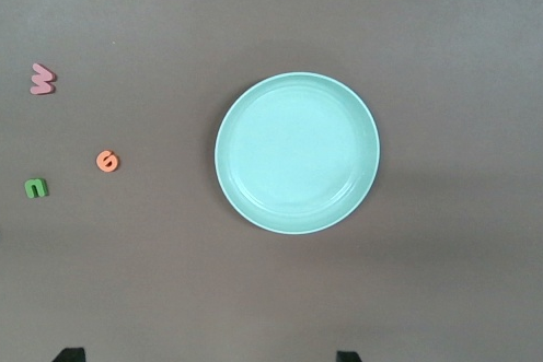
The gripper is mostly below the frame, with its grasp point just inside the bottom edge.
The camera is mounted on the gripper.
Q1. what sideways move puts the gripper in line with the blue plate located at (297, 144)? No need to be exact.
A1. 82 millimeters right to line up with the blue plate.

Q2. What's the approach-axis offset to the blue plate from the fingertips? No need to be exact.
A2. The blue plate is 377 millimeters ahead.

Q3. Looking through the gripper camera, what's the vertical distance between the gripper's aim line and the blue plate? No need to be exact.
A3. About 93 millimeters up.

